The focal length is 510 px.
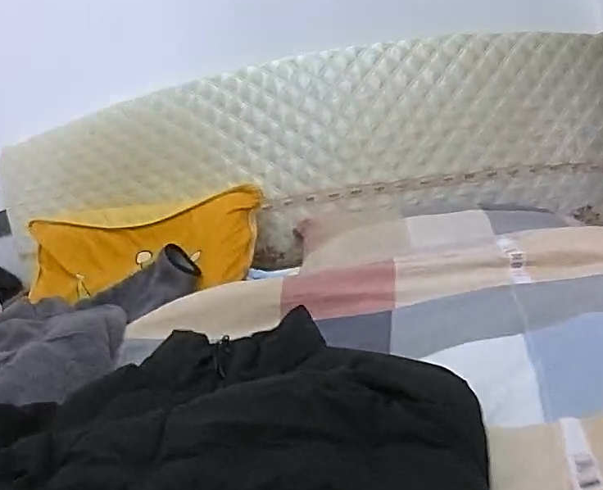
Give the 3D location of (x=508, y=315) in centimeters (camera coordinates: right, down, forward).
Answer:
(28.4, 8.5, 64.5)

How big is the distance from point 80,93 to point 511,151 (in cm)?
117.2

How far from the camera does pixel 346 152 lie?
1.193 m

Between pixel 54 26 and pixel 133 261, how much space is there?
0.824 metres

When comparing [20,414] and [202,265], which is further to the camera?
[202,265]

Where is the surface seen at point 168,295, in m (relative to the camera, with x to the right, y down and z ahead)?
(-0.264, 0.095, 0.973)

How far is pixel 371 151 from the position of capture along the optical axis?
1.183 meters

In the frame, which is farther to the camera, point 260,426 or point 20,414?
point 20,414

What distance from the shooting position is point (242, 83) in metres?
1.204

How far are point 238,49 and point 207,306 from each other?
0.765 meters

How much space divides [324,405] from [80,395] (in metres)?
0.333

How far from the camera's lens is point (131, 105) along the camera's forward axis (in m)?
1.250

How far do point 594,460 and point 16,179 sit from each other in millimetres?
1519

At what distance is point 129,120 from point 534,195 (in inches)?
40.68

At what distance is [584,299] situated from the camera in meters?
0.640

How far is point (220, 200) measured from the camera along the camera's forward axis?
1.142 meters

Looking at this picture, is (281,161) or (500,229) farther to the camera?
(281,161)

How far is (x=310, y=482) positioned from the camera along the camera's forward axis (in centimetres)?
30.5

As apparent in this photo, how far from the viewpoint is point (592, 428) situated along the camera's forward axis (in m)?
0.414

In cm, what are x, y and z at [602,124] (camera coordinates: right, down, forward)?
(74.3, -34.3, 107.8)

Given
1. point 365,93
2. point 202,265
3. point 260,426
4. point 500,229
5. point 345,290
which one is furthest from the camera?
point 365,93

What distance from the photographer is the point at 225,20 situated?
4.093ft

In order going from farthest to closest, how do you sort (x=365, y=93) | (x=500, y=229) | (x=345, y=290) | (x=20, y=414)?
(x=365, y=93) > (x=500, y=229) > (x=345, y=290) > (x=20, y=414)
